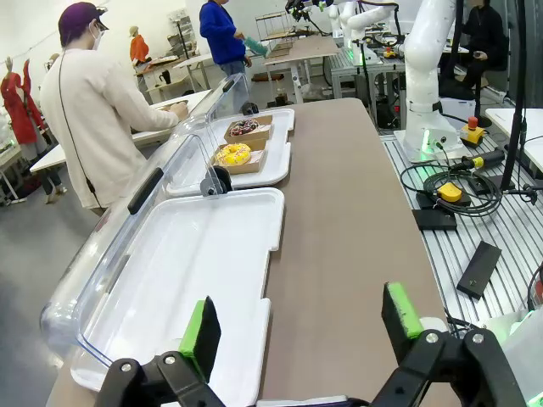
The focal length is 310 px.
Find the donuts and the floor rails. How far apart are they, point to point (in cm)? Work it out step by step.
Donuts: pixel (232, 153), depth ≈ 79.4 cm
Floor rails: pixel (443, 259), depth ≈ 59.8 cm
Difference in the image plane ≈ 54.6 cm
Depth difference = 79.4 − 59.8 = 19.6 cm
Distance = √(difference in the image plane² + depth difference²) = √(54.6² + 19.6²) = 58.0 cm
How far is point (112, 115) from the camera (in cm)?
88.0
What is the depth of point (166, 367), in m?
0.086
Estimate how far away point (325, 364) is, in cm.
34.9
